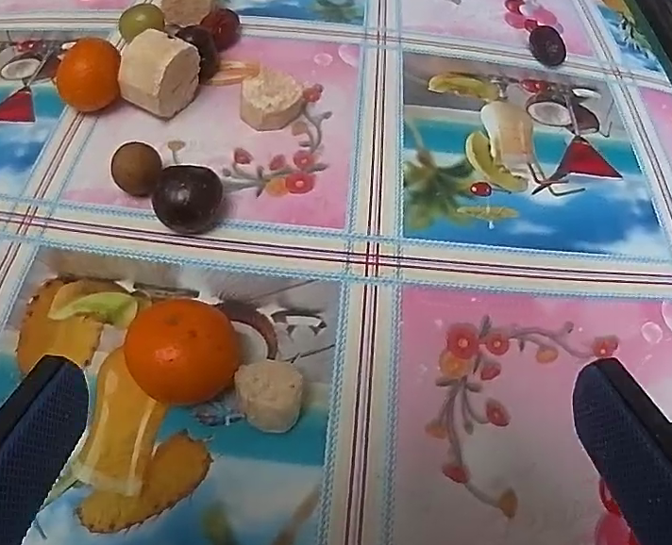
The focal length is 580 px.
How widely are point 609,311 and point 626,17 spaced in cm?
25.2

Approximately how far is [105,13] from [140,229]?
0.17 metres

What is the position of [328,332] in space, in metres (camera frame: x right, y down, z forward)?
(-0.002, 0.021, 0.201)

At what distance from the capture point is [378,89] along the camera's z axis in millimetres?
275

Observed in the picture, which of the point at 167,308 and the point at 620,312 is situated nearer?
the point at 167,308

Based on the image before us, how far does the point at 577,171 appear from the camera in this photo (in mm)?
252

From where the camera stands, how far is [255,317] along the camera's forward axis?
0.20 meters

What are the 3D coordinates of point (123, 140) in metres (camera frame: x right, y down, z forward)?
(-0.097, -0.058, 0.246)

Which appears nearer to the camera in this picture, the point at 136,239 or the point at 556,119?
the point at 136,239

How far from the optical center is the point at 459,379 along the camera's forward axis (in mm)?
192

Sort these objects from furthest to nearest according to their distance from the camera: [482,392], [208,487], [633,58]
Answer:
[633,58], [482,392], [208,487]

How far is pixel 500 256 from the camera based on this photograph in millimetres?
222

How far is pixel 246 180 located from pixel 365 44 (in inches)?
4.55

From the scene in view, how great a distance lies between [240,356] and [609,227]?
0.17m

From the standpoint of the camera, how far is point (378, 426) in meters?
0.18

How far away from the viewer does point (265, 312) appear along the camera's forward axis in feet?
0.67

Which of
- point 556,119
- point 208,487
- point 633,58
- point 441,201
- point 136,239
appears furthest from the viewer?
point 633,58

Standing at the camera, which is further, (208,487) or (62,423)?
(208,487)

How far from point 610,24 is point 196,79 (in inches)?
10.78

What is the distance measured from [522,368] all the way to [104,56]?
0.22 m

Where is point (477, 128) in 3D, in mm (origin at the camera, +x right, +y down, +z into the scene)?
(67, -67, 264)

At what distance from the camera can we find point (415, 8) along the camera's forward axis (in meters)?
0.32

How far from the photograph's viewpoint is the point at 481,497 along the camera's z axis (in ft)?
0.55
